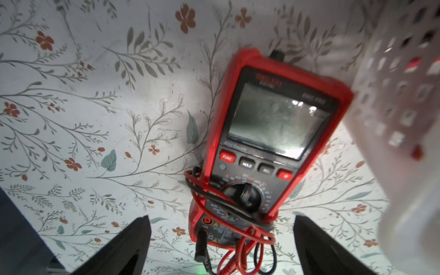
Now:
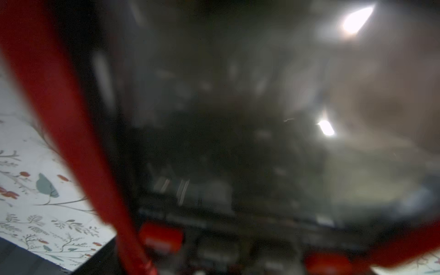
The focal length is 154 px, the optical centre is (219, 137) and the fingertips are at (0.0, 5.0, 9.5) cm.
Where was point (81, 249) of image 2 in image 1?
[95, 232]
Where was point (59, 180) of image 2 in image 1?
[124, 156]
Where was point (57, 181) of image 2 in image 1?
[121, 157]
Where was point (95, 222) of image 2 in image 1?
[128, 197]
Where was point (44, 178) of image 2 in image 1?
[113, 154]
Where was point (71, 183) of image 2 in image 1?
[131, 159]
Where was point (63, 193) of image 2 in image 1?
[117, 168]
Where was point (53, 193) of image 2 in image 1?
[111, 167]
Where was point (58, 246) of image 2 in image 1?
[75, 226]
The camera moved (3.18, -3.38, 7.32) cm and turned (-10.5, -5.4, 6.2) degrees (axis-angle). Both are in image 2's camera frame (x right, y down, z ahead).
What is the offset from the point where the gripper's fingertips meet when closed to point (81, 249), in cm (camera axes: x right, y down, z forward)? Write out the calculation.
In image 1: (95, 232)
Lens distortion: small
Without the rotation = (95, 232) rotated by (10.5, 5.4, -6.2) degrees = (135, 202)
Disparity in x = 135 - 81 = 54 px
Pixels from centre = 135 - 219 = -84 px
Depth = (focal length · move right - pixels from centre · move ahead) / disparity = (154 · 3.18 - (-84) · 7.32) / 54 = (489.72 - (-614.88)) / 54 = 1104.6 / 54 = 20.5 cm
Right of the camera ≈ -18.4 cm
Down from the camera ≈ 14.1 cm
Offset = (right, down, depth) - fingertips = (-18.4, 14.1, 20.5) - (0.0, 5.0, 9.5) = (-18.4, 9.1, 11.0) cm
Between the fingers? no
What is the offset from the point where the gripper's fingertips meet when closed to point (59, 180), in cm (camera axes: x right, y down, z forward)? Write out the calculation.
In image 1: (124, 156)
Lens distortion: small
Without the rotation = (124, 156) rotated by (10.5, 5.4, -6.2) degrees = (145, 136)
Disparity in x = 145 - 59 = 86 px
Pixels from centre = 145 - 219 = -74 px
Depth = (focal length · move right - pixels from centre · move ahead) / disparity = (154 · 3.18 - (-74) · 7.32) / 86 = (489.72 - (-541.68)) / 86 = 1031.4 / 86 = 12.0 cm
Right of the camera ≈ -12.5 cm
Down from the camera ≈ 3.2 cm
Offset = (right, down, depth) - fingertips = (-12.5, 3.2, 12.0) - (0.0, 5.0, 9.5) = (-12.5, -1.8, 2.5) cm
Between the fingers? no
